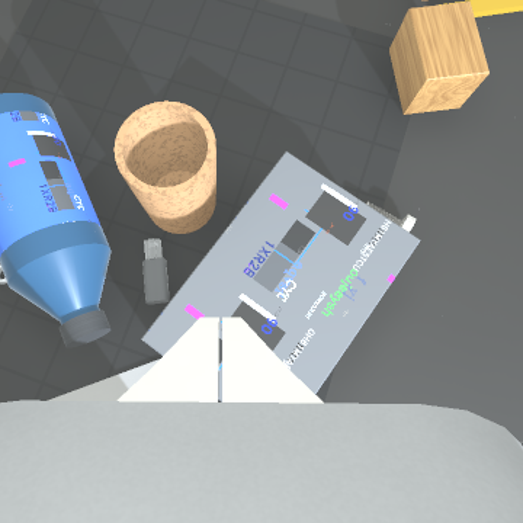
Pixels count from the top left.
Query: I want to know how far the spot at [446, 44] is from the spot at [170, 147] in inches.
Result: 8.2
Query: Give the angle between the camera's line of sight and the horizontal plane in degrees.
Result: 77
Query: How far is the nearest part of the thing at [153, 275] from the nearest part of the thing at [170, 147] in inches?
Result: 0.3
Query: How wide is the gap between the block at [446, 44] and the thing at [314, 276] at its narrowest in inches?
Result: 4.2
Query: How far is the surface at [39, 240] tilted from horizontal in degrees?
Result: 4
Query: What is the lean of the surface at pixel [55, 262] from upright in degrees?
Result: 56
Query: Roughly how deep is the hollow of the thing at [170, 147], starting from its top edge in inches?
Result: 3.3
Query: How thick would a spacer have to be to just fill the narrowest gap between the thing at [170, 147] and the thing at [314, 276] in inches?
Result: 0.9
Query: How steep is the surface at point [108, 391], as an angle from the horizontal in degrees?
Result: 0
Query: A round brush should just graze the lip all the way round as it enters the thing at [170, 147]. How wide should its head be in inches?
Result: 2.0
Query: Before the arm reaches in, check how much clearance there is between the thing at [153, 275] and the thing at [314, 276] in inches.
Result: 0.4
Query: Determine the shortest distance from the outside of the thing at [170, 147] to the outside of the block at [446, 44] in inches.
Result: 6.2
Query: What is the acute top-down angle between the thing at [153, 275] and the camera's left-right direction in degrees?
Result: 82
